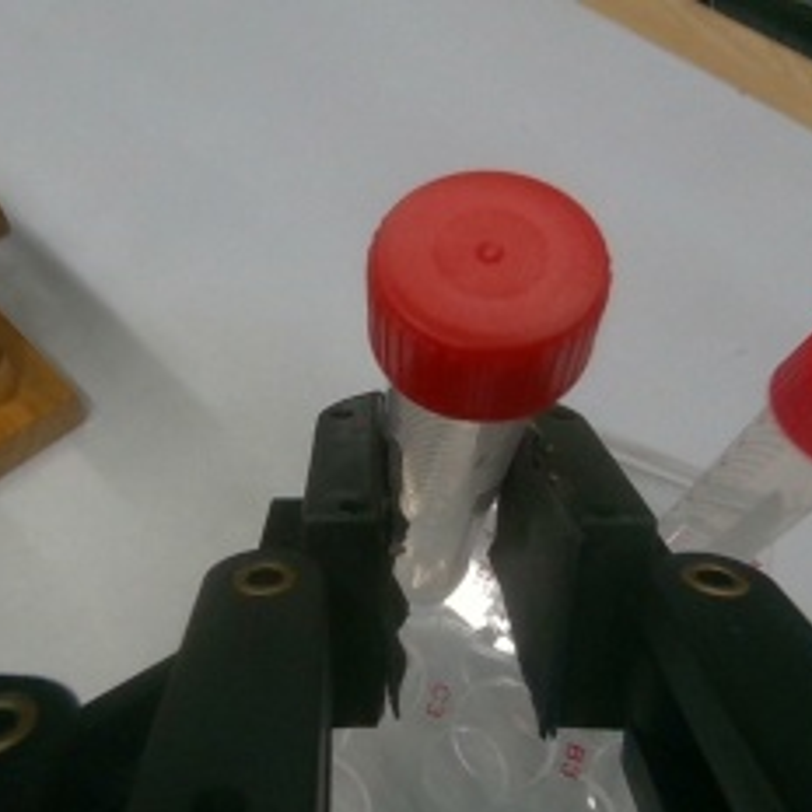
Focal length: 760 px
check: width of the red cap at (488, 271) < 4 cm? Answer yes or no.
yes

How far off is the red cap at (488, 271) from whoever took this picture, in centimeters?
5.1

